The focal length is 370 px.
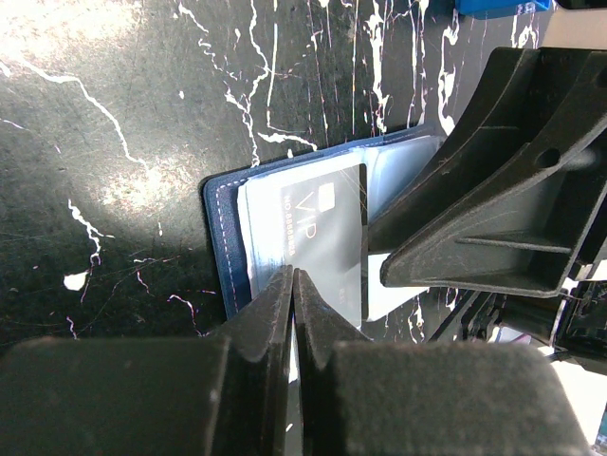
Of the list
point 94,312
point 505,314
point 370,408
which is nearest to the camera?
point 370,408

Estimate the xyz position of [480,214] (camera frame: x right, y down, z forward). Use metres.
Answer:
(0.076, -0.007, 0.154)

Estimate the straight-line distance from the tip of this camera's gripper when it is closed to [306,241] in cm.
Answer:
1.7

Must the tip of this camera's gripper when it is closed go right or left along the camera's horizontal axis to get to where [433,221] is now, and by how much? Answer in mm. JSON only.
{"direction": "right", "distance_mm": 61}

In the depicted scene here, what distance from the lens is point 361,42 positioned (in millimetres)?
168

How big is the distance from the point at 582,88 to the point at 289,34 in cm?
11.3

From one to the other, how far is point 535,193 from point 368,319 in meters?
0.101

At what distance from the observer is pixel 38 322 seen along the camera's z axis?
0.333ft

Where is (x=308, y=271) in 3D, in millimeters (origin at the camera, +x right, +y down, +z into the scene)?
(5, 17, 161)

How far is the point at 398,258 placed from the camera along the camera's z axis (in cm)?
16.1

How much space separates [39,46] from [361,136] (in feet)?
0.442

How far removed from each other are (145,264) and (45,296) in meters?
0.028

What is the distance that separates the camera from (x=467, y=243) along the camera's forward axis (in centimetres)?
16.3

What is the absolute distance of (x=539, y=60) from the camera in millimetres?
169

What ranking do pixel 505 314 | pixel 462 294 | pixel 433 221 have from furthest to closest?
pixel 505 314
pixel 462 294
pixel 433 221

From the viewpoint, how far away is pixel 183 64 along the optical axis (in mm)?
113

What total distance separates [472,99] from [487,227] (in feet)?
0.231

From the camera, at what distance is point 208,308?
14.2cm

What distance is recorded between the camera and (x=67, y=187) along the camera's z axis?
99 mm

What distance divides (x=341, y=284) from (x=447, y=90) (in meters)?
0.149

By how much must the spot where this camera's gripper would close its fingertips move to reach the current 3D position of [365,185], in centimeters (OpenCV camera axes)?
(3.4, -3.9, 2.6)

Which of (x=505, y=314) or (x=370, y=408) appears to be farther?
(x=505, y=314)

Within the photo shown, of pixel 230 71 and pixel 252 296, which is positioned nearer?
pixel 230 71

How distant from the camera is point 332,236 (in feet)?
0.546

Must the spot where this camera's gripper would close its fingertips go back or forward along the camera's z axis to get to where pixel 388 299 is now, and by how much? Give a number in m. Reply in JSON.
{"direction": "forward", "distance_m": 0.065}

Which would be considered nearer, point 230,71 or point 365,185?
point 230,71

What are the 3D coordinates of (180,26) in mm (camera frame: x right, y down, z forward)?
(-35, -61, 110)
